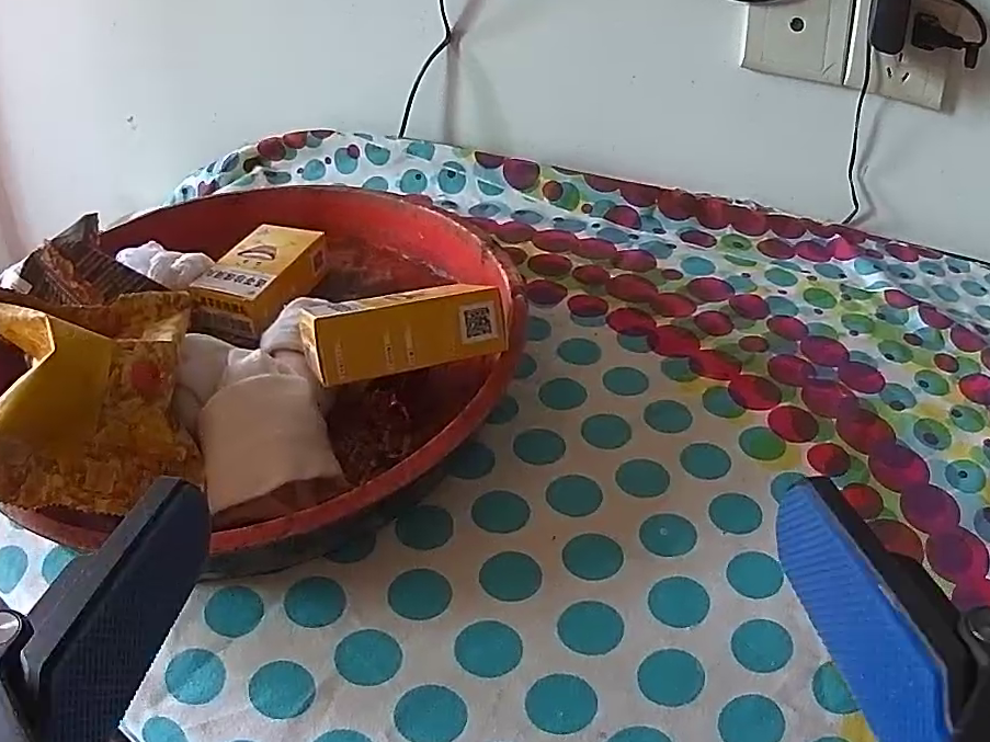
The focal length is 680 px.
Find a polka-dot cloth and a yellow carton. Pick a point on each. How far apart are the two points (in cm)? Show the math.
Polka-dot cloth: pixel (554, 712), depth ≈ 20.1 cm
Yellow carton: pixel (353, 341), depth ≈ 29.0 cm
Offset across the image ≈ 14.8 cm
Depth offset = 29.0 - 20.1 = 8.9 cm
Total distance = √(offset across the image² + depth offset²) = √(14.8² + 8.9²) = 17.3 cm
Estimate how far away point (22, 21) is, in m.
0.812
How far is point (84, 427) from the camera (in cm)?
23.4
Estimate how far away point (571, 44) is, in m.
0.544
